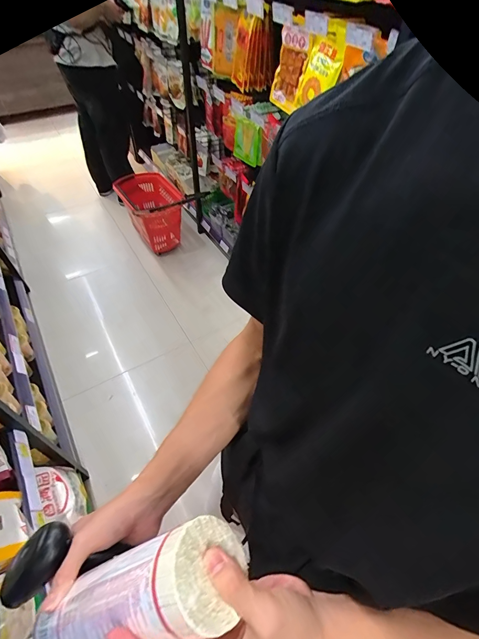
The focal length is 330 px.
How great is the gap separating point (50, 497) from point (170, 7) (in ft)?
6.49

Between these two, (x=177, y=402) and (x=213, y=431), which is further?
(x=177, y=402)

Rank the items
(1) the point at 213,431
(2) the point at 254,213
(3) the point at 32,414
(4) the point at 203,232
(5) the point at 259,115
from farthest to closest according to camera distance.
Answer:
(4) the point at 203,232 > (5) the point at 259,115 > (3) the point at 32,414 > (1) the point at 213,431 > (2) the point at 254,213

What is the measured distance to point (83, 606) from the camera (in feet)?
0.91

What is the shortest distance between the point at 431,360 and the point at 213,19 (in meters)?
1.63

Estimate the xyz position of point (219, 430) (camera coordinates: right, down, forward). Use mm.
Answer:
(-26, 141, 414)

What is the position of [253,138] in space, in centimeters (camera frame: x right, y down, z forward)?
(6.1, -79.3, 143.4)

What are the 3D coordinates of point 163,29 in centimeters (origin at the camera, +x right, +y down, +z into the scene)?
(-37.0, -140.8, 158.9)

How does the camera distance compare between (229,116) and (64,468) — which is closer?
(64,468)

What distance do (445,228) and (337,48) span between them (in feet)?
3.50

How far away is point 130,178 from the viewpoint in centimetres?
201.0

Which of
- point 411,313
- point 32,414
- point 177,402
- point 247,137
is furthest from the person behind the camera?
point 177,402

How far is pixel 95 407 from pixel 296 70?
1480mm

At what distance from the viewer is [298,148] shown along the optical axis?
9.12 inches

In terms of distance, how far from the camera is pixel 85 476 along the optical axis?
4.114 ft

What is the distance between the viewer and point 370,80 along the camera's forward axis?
0.21m

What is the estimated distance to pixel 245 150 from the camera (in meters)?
1.50

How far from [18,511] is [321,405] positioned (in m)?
0.78

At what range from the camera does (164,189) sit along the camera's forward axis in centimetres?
210.8

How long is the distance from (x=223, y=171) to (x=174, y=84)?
0.58 metres

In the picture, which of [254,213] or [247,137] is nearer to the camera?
[254,213]

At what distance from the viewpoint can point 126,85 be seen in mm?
2012

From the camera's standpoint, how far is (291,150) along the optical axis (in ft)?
0.78
